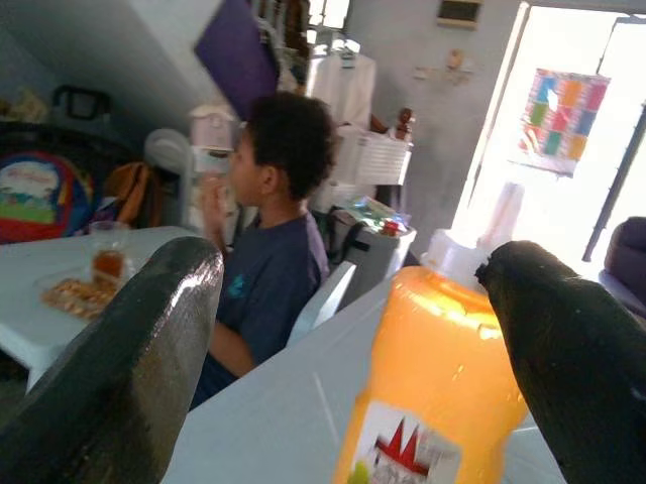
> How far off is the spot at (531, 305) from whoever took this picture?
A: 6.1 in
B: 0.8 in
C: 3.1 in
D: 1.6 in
C
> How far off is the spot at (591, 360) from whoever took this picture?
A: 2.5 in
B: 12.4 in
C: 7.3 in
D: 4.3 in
A
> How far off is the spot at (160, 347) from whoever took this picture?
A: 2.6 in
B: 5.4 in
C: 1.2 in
A
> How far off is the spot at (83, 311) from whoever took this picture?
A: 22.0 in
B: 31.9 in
B
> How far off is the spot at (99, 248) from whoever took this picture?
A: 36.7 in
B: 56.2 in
A
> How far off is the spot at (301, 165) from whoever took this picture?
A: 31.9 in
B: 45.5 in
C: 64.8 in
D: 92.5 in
A
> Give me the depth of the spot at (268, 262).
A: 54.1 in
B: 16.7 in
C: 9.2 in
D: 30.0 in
D
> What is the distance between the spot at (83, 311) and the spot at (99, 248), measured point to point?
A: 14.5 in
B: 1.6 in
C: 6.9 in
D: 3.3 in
C
